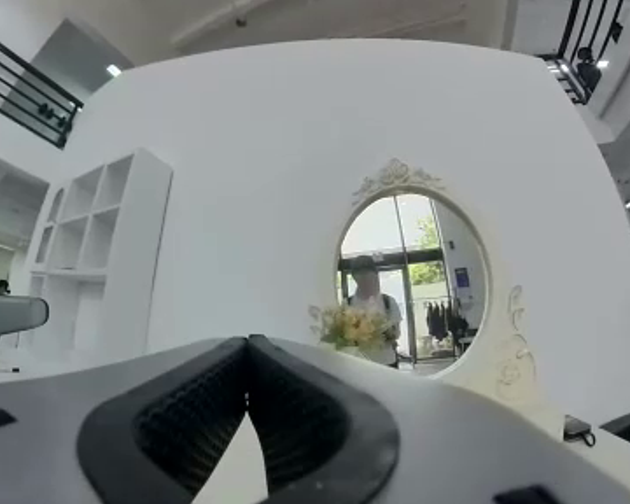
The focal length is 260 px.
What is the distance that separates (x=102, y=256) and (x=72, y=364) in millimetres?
651

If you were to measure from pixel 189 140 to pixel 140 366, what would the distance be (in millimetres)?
1515

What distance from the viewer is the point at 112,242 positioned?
2.943ft

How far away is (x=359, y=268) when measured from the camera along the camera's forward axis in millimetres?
882

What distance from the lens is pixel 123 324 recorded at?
0.910 metres

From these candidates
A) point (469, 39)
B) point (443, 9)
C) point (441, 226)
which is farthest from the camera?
point (469, 39)

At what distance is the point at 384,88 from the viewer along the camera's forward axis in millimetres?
1018

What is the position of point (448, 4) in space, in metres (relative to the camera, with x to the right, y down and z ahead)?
(2.775, -4.280, 3.514)

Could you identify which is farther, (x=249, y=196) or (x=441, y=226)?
(x=249, y=196)

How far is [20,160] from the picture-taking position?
5.095ft

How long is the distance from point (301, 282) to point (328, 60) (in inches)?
43.38

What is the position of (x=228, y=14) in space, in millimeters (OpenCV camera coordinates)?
(-1323, -4163, 3336)

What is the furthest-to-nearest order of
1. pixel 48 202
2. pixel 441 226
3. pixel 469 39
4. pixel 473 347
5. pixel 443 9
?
pixel 469 39, pixel 443 9, pixel 48 202, pixel 441 226, pixel 473 347

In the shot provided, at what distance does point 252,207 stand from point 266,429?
1.005 metres

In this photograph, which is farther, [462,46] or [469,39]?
[469,39]

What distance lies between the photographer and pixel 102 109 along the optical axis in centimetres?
188.5

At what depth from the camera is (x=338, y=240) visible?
868 mm

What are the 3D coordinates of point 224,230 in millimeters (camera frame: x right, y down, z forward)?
(-373, -86, 1057)

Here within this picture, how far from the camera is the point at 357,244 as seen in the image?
903mm

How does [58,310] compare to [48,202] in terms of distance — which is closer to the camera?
[58,310]

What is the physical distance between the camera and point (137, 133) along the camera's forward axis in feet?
4.907

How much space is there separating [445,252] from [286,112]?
0.894 m

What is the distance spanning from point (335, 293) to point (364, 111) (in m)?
0.738
